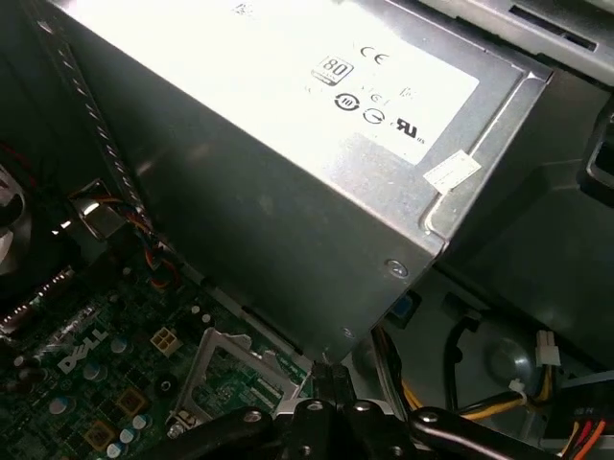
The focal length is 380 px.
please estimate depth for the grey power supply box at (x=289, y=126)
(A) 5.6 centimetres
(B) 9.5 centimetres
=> (B)
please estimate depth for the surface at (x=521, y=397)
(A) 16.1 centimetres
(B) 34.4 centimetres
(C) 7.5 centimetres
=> (A)
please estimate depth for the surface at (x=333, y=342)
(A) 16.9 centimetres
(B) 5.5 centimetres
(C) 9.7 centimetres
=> (A)
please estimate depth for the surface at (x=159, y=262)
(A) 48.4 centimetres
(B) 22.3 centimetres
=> (B)
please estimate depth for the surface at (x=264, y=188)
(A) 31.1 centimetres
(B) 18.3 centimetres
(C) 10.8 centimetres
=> (C)
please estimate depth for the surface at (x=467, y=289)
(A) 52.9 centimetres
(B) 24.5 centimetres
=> (B)
